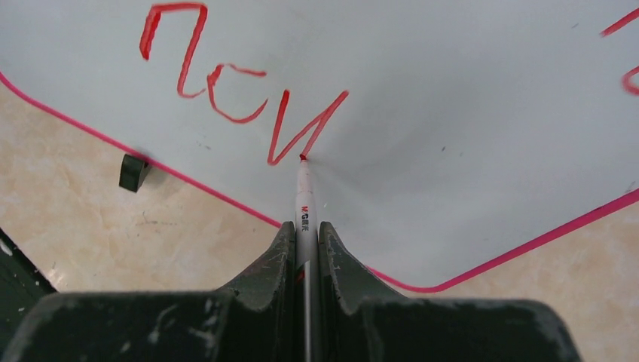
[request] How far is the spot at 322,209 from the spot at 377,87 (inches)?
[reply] 3.8 inches
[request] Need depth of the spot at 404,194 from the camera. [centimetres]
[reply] 18.8 centimetres
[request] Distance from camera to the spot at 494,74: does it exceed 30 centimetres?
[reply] no
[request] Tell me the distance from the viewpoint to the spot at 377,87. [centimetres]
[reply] 14.6 centimetres
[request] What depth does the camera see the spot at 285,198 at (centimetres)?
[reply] 22.2 centimetres
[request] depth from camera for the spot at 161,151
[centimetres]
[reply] 22.3 centimetres
